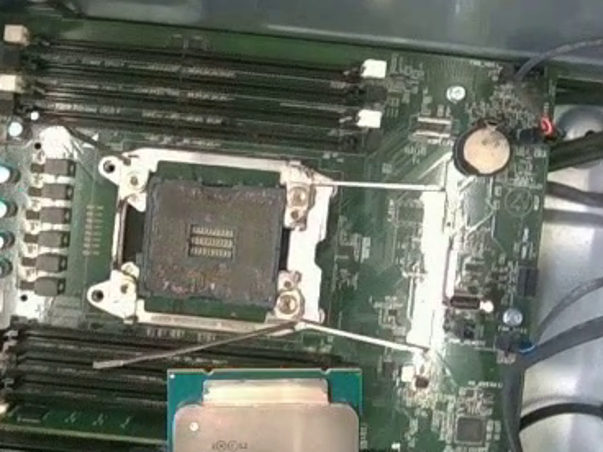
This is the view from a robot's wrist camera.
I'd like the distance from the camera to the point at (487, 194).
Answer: 11.7 inches.
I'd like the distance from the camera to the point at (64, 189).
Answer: 10.6 inches.
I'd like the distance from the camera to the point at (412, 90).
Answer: 11.5 inches.
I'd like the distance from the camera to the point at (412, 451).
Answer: 11.7 inches.
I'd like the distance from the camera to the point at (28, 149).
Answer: 10.7 inches.
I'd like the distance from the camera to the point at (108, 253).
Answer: 10.9 inches.
